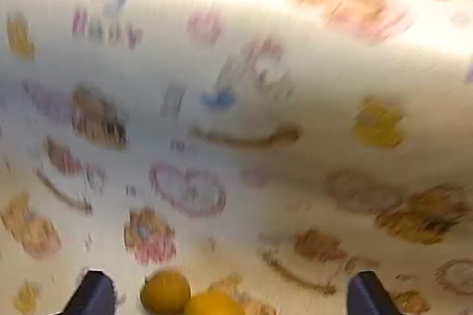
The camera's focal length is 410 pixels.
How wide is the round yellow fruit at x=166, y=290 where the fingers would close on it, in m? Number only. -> 0.022
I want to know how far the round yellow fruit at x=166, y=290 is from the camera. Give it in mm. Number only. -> 180
